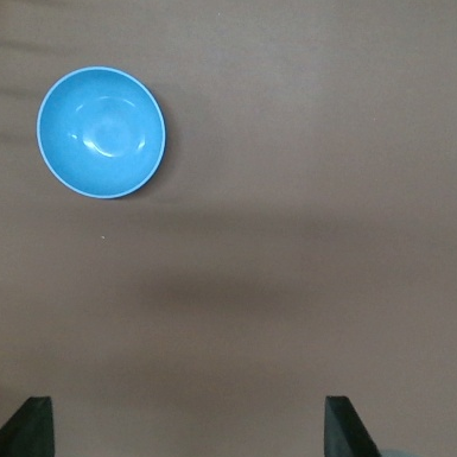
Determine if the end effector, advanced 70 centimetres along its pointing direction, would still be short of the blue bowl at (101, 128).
no
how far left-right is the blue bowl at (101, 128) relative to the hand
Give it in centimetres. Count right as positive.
-12.5
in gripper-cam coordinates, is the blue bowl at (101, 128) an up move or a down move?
up
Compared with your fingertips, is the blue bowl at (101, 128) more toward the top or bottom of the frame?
top
